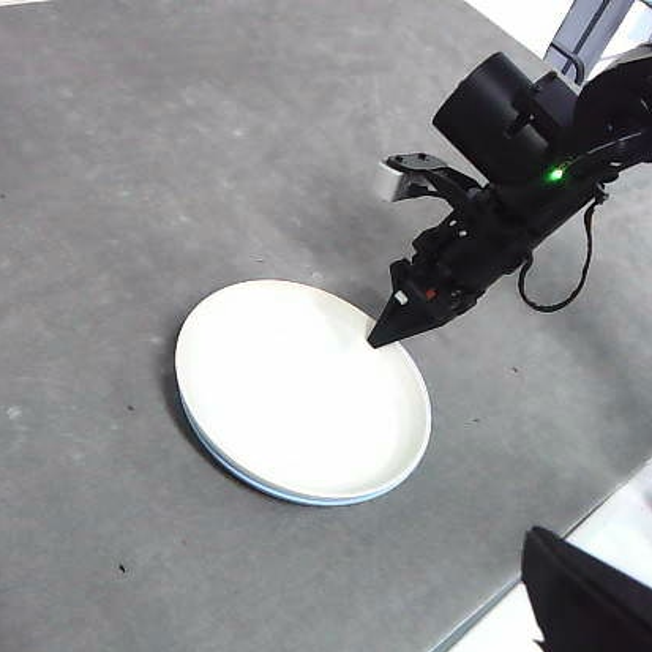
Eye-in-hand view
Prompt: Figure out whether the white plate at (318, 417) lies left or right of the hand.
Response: right

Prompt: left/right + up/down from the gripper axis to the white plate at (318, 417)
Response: 4.2 cm right and 14.8 cm down

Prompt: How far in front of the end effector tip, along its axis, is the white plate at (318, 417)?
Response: about 39.7 cm

